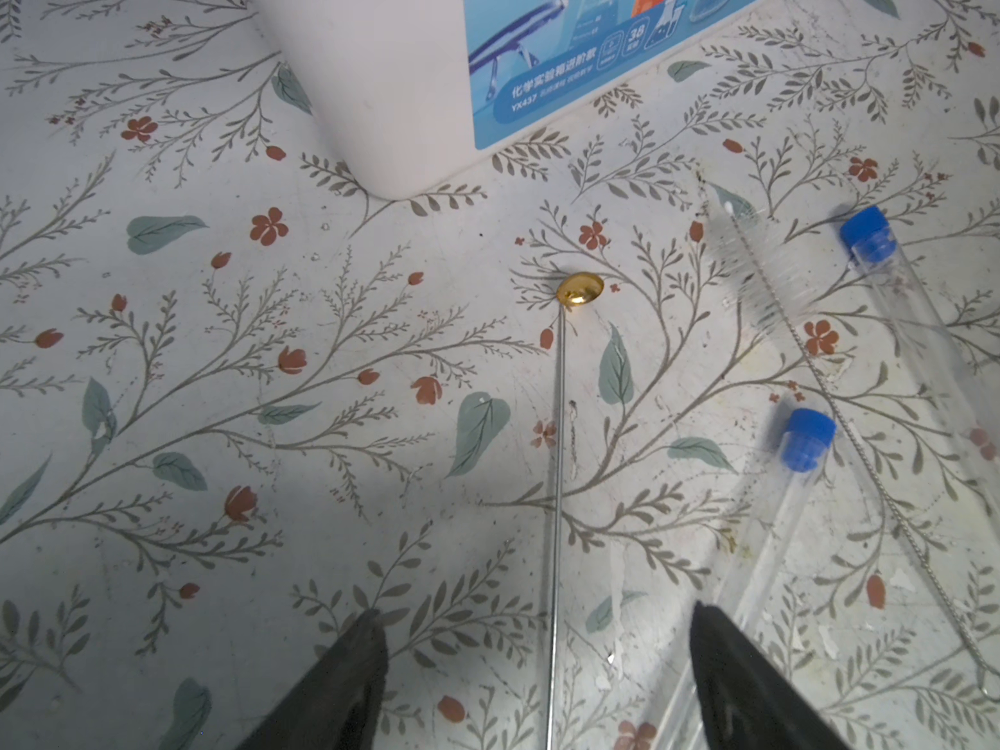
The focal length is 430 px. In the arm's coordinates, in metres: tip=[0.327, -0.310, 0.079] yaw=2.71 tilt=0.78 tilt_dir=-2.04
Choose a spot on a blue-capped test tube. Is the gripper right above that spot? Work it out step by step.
Blue-capped test tube: pixel (998, 479)
Going straight down, the gripper lands at: (529, 597)
Offset right in the picture ≈ 0.185 m
Offset up in the picture ≈ 0.038 m
Picture right, in the arm's axes = (cos(yaw), sin(yaw)) = (cos(2.71), sin(2.71)) = (-0.908, 0.418)
Picture up, in the arm's axes = (-sin(yaw), cos(yaw)) = (-0.418, -0.908)
Move = offset right × picture right + offset up × picture up = 0.185 × (-0.908, 0.418) + 0.038 × (-0.418, -0.908) = (-0.184, 0.043) m
Goal = tip + move = (0.327, -0.310) + (-0.184, 0.043) = (0.143, -0.267) m
Distance to move = √((-0.184)² + 0.043²) = 0.189 m
Lined up (within 0.02 m)? 0.189 ≥ 0.02, so no
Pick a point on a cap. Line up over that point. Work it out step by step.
Cap: pixel (810, 429)
Going straight down, the gripper lands at: (529, 597)
Offset right in the picture ≈ 0.105 m
Offset up in the picture ≈ 0.054 m
Picture right, in the arm's axes = (cos(yaw), sin(yaw)) = (cos(2.71), sin(2.71)) = (-0.908, 0.418)
Picture up, in the arm's axes = (-sin(yaw), cos(yaw)) = (-0.418, -0.908)
Move = offset right × picture right + offset up × picture up = 0.105 × (-0.908, 0.418) + 0.054 × (-0.418, -0.908) = (-0.118, -0.005) m
Goal = tip + move = (0.327, -0.310) + (-0.118, -0.005) = (0.209, -0.315) m
Distance to move = √((-0.118)² + (-0.005)²) = 0.118 m
Lined up before the move (within 0.02 m)? 0.118 ≥ 0.02, so no
